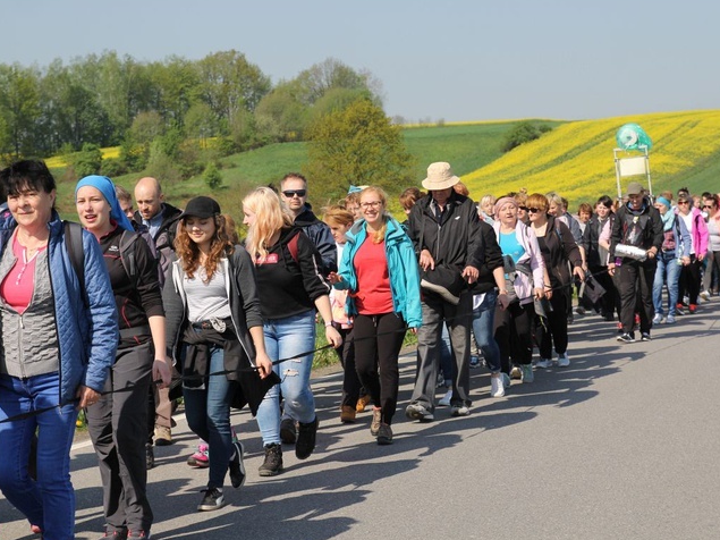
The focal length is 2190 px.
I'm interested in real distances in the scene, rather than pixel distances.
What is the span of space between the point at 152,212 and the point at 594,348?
1162 cm

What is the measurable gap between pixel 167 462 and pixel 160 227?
167 centimetres

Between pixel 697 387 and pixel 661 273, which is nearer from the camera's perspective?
pixel 697 387

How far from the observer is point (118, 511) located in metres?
11.2

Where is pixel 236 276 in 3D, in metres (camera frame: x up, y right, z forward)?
(-0.04, -0.72, 12.75)

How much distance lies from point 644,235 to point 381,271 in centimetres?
1169

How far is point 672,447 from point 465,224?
4299 millimetres

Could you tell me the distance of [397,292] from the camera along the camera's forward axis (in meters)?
16.4

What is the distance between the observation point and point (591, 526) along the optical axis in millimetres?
11030

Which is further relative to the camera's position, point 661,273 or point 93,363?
point 661,273

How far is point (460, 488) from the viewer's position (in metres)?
13.0

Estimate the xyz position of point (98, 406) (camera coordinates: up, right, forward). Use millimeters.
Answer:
(-698, -1339, 11201)

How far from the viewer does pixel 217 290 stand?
12.7 metres

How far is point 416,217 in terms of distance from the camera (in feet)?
62.4

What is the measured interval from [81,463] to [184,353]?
3133 millimetres

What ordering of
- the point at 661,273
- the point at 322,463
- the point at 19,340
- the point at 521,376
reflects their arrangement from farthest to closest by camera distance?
the point at 661,273 > the point at 521,376 > the point at 322,463 > the point at 19,340

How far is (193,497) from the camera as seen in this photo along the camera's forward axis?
13328mm

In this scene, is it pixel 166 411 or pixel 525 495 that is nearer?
pixel 525 495

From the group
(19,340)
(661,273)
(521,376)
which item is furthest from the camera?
(661,273)

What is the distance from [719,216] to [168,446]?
984 inches

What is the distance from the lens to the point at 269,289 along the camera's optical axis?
1473 cm

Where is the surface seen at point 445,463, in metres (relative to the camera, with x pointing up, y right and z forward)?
(-1.29, 0.57, 14.56)

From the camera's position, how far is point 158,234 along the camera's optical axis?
1531 centimetres
